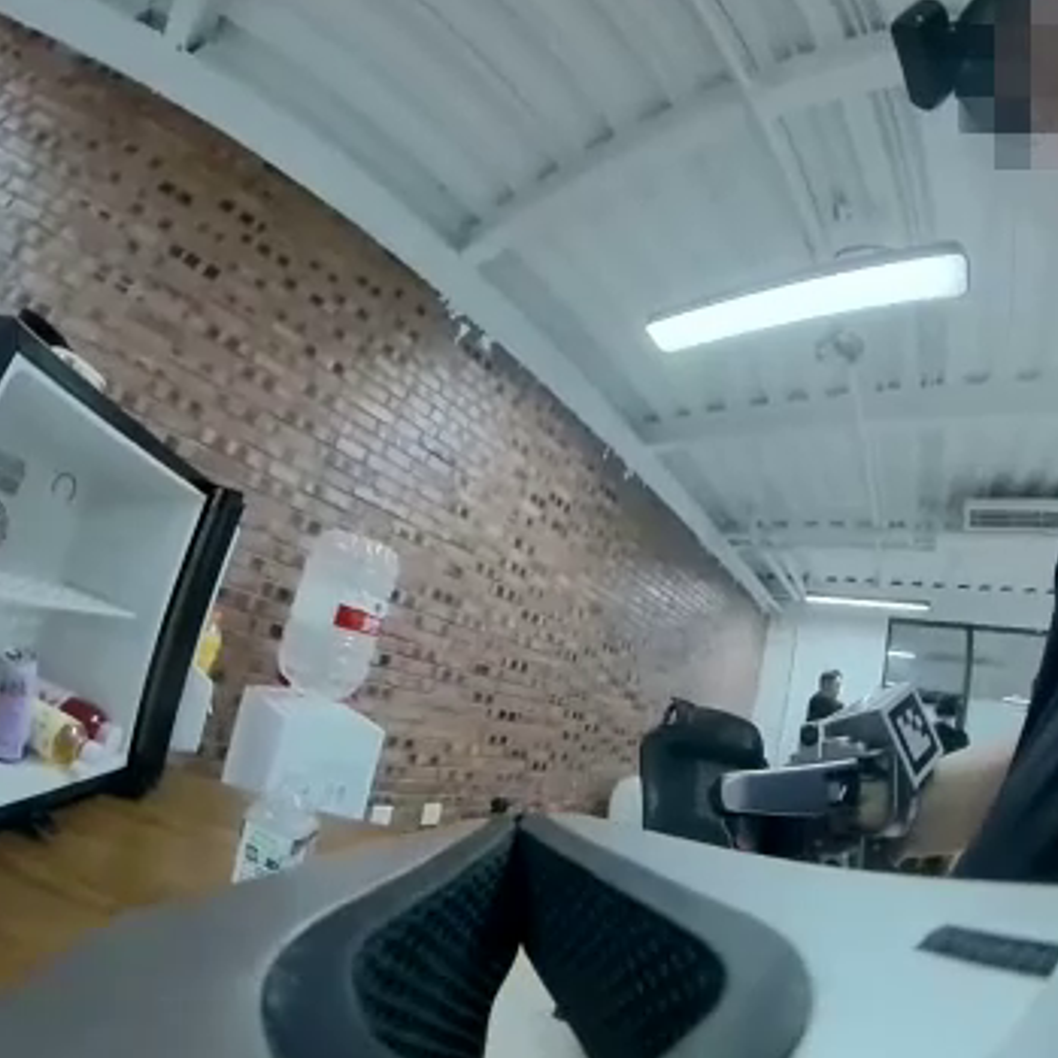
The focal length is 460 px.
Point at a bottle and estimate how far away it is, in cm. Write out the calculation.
Position in the image: (347, 589)
Endpoints: (296, 603), (380, 629)
Apparent size = sqrt((380 - 296)^2 + (629 - 603)^2) = 88 px
Physical size: about 23.5 cm
Depth = focal length * physical size / apparent size = 460 * 23.5 / 88 = 122.8 cm
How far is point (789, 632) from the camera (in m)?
4.37
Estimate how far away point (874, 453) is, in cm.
236.2
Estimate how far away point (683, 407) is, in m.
2.68
